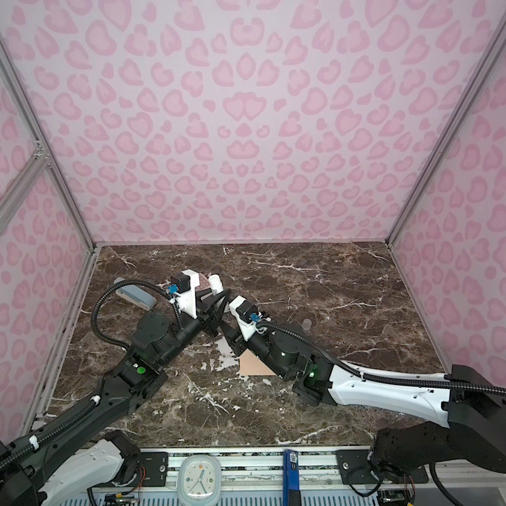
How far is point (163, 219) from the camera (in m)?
1.190
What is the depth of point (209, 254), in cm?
120.3
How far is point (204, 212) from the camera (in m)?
1.161
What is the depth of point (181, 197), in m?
1.119
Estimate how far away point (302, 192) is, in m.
1.102
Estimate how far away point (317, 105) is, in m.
0.887
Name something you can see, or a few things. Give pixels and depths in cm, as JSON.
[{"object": "white glue stick", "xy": [216, 285], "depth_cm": 66.4}, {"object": "grey blue stapler", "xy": [136, 294], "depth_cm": 102.7}]
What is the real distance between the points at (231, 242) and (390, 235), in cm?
62.4
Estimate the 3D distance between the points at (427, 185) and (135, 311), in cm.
104.9
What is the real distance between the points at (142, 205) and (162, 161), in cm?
19.7
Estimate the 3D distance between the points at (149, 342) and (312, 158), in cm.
79.1
